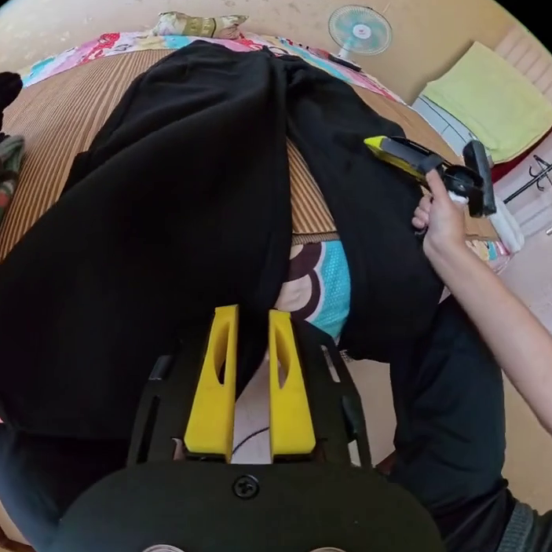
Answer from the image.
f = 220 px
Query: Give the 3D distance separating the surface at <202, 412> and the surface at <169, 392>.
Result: about 1.6 cm
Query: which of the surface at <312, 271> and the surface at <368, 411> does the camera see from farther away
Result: the surface at <368, 411>
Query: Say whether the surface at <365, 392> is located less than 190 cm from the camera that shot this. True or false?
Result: true
